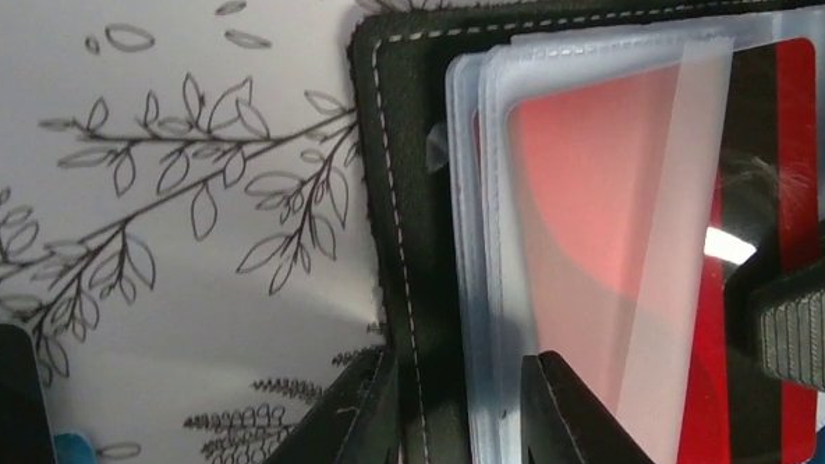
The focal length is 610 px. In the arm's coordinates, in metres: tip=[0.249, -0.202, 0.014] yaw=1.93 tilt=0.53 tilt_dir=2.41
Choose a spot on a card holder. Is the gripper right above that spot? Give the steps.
Card holder: pixel (406, 48)
Spot straight below the gripper: (462, 383)
Gap right in the image ≈ -0.006 m
Gap up in the image ≈ 0.052 m
Image right, in the arm's axes = (cos(yaw), sin(yaw)) = (cos(1.93), sin(1.93)) = (-0.352, 0.936)
Image up, in the arm's axes = (-sin(yaw), cos(yaw)) = (-0.936, -0.352)
Move = gap right × image right + gap up × image up = -0.006 × (-0.352, 0.936) + 0.052 × (-0.936, -0.352) = (-0.047, -0.024) m
Target = tip + move = (0.249, -0.202) + (-0.047, -0.024) = (0.202, -0.226) m
Length of the move = √((-0.047)² + (-0.024)²) = 0.053 m
Lined up (within 0.02 m)? 0.053 ≥ 0.02, so no
